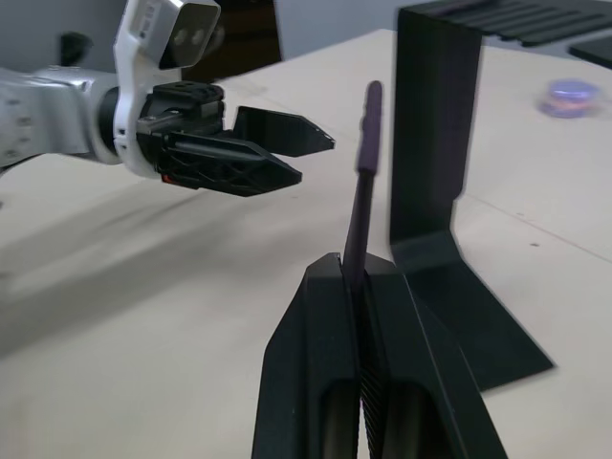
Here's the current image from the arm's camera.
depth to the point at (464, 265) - 0.269 m
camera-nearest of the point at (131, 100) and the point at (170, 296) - the point at (131, 100)
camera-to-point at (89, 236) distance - 0.355 m
